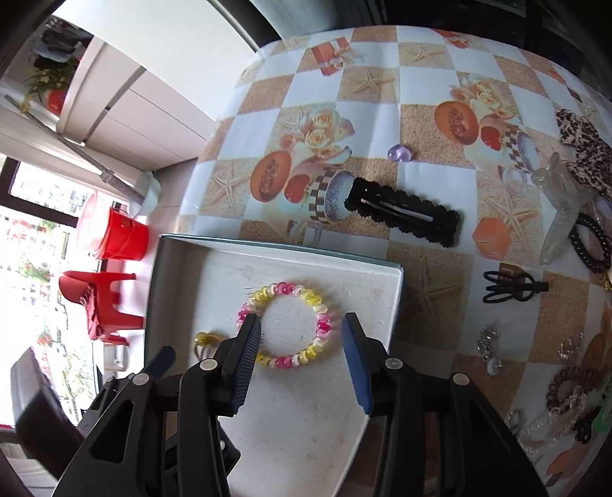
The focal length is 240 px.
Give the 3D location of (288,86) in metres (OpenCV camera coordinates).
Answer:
(-0.014, -0.203, 0.220)

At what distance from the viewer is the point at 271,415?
0.16m

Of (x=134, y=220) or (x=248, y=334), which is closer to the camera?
(x=248, y=334)

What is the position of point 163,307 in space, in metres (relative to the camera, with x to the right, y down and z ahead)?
(-0.138, 0.047, 0.207)

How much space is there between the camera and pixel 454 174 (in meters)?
0.14

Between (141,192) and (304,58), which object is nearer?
(304,58)

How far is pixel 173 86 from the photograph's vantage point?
1.292 feet

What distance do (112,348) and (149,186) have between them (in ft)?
3.94

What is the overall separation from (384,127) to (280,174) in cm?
10.1

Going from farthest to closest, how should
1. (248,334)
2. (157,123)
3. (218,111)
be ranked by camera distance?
(157,123)
(218,111)
(248,334)

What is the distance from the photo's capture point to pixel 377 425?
0.431ft

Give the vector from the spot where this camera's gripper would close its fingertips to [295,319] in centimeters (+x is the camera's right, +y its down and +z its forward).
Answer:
(-0.4, 0.5, 3.6)

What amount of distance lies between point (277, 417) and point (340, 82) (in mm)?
321

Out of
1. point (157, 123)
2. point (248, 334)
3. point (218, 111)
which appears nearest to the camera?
point (248, 334)

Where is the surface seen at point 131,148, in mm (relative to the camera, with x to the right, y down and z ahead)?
(-945, -631, 957)

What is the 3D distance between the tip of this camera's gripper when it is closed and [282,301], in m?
0.04

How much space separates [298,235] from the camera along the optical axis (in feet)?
0.59

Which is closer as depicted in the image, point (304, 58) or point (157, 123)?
point (304, 58)

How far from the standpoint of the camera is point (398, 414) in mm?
52

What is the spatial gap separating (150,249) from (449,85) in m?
1.53

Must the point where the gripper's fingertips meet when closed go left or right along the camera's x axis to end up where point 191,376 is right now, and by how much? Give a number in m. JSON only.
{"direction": "left", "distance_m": 0.038}

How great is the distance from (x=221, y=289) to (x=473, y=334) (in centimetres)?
19.9

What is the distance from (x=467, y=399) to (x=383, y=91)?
0.24m

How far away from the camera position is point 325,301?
16.0 cm

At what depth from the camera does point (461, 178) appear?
0.14 meters

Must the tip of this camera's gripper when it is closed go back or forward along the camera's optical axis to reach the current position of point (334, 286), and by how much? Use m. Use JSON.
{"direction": "forward", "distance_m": 0.030}

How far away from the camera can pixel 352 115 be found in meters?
0.18
